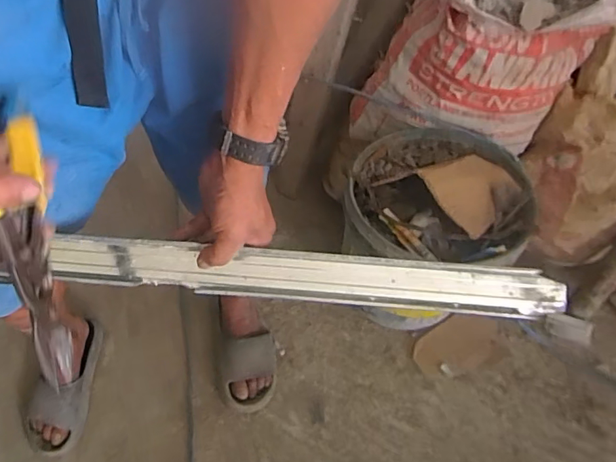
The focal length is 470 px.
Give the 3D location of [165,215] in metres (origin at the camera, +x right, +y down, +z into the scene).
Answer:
(-0.380, -0.042, 1.184)

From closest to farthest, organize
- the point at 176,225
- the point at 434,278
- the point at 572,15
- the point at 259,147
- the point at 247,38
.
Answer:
the point at 247,38, the point at 259,147, the point at 434,278, the point at 572,15, the point at 176,225

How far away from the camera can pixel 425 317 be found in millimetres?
1000

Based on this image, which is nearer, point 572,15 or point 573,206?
point 572,15

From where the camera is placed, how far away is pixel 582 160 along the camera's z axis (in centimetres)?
98.0

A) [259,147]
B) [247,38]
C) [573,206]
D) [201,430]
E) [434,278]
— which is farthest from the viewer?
[573,206]

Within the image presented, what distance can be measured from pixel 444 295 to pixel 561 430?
2.150ft

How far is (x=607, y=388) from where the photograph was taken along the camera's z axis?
105.1cm

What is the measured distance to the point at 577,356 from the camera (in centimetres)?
107.9

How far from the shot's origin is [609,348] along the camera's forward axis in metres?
1.091

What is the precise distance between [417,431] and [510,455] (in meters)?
0.166

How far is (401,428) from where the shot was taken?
0.958m

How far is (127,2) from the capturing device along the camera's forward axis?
0.399 m

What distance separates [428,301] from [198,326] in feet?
2.074

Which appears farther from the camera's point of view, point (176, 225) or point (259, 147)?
point (176, 225)

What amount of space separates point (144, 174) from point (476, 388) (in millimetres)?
900

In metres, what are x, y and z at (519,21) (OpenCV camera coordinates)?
(0.310, -0.321, 0.790)

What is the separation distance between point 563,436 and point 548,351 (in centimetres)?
16.3

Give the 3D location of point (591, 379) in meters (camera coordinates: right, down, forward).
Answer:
(0.539, 0.292, 1.057)

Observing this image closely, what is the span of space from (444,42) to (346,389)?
67.5 cm

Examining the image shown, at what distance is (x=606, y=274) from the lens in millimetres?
1073

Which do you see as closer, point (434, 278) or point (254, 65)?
point (254, 65)

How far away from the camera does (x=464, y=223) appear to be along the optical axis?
814mm
